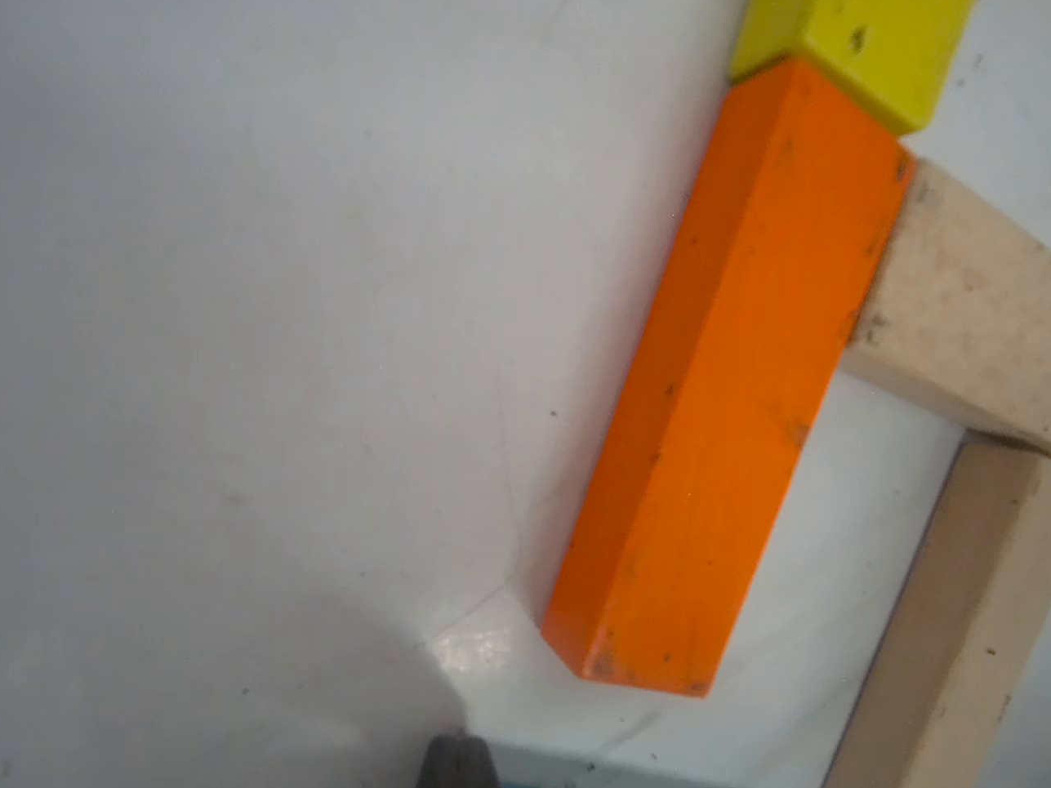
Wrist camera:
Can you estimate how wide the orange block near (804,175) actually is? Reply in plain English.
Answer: The breadth of the orange block near (804,175) is about 30 mm.
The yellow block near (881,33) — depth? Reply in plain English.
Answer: The estimated depth of the yellow block near (881,33) from the camera is 76 mm.
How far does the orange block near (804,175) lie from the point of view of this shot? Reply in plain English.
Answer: The orange block near (804,175) appears at a camera distance of 78 mm.
